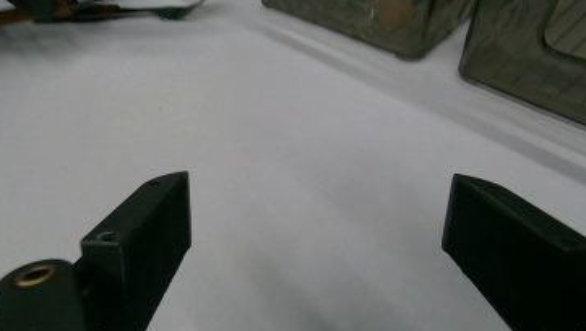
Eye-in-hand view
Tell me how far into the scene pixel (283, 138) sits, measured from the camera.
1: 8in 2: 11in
1

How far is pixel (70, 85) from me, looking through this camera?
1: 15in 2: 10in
2

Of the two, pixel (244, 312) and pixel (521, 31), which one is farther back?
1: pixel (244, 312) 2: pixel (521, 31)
2

